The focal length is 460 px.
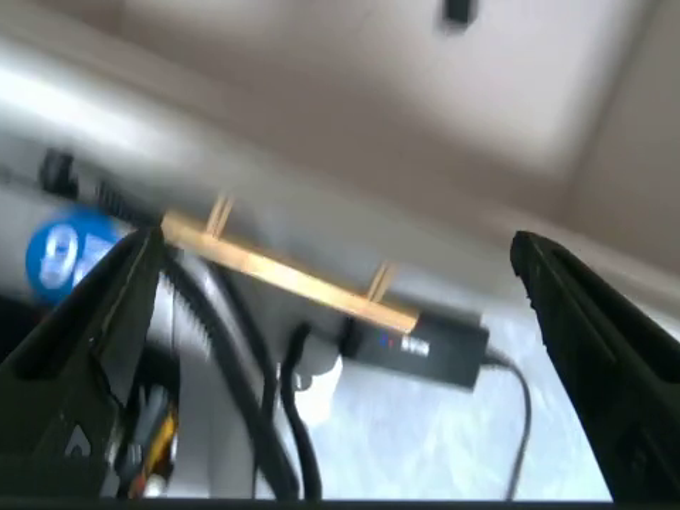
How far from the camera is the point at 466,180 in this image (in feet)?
1.127

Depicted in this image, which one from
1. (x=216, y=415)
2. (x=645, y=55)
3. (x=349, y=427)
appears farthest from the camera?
(x=349, y=427)

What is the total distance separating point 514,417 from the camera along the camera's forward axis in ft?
2.254

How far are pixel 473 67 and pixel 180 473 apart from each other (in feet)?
1.514

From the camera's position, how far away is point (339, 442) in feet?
2.201

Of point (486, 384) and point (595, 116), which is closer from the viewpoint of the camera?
point (595, 116)

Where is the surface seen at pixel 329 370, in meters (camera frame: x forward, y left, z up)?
(0.658, 0.015, -0.163)

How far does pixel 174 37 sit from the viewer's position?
0.312 meters

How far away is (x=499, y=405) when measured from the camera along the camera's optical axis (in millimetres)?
683

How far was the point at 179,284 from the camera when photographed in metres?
0.439

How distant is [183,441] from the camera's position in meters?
0.466

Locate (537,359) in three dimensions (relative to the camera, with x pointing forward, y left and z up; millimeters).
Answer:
(684, -282, -149)

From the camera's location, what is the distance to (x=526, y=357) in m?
0.684

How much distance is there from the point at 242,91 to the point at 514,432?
613 millimetres

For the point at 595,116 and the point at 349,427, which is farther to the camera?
the point at 349,427

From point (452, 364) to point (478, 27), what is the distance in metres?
0.454

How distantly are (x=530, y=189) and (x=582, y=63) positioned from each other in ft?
0.302

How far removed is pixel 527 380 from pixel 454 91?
49.3cm

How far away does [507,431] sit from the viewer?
2.258 ft

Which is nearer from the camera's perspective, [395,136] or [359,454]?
[395,136]

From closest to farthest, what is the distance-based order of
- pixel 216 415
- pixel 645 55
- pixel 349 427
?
pixel 645 55 < pixel 216 415 < pixel 349 427

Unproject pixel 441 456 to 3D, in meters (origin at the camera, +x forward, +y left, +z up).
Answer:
(0.686, -0.147, -0.294)

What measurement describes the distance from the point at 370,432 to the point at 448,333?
183 millimetres
